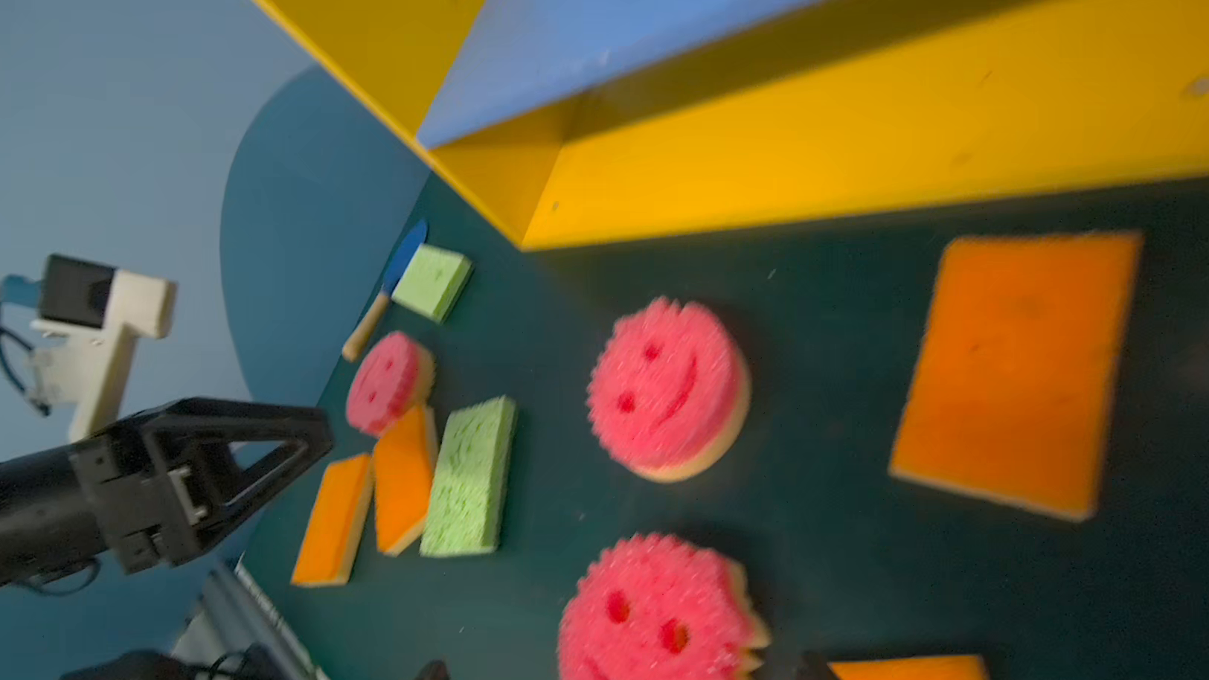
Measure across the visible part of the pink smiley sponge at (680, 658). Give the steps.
Physical size ≈ 10.2 cm
Endpoints: (558, 635), (753, 672)
Size in the image = sqrt((753 - 558)^2 + (672 - 635)^2) = 198 px
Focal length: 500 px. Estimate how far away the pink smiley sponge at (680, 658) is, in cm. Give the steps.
Distance = focal length * physical size / size in the image = 500 * 10.2 / 198 = 25.8 cm
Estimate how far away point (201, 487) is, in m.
0.252
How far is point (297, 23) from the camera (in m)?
0.346
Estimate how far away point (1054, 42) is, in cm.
26.8
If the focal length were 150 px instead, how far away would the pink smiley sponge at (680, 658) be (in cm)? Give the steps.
Distance = focal length * physical size / size in the image = 150 * 10.2 / 198 = 7.7 cm
